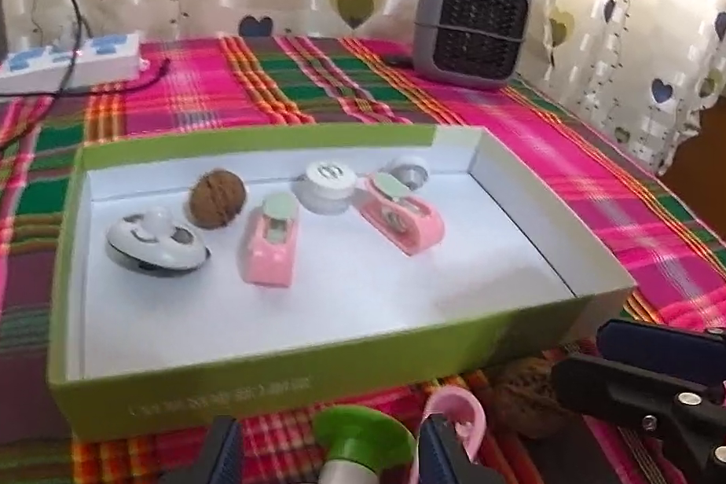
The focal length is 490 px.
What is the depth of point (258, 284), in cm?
20.9
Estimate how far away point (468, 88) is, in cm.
45.1
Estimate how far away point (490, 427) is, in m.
0.174
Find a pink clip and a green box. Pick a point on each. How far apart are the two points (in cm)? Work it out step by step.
Pink clip: at (407, 218), depth ≈ 22.6 cm
Green box: at (511, 243), depth ≈ 25.8 cm
Difference in the image plane ≈ 6.6 cm
Depth difference = 25.8 − 22.6 = 3.2 cm
Straight-line distance = √(difference in the image plane² + depth difference²) = √(6.6² + 3.2²) = 7.3 cm
